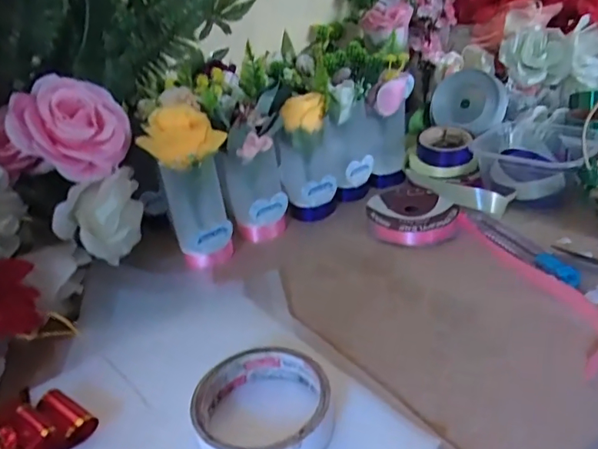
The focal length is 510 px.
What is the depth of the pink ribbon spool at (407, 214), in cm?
53.9
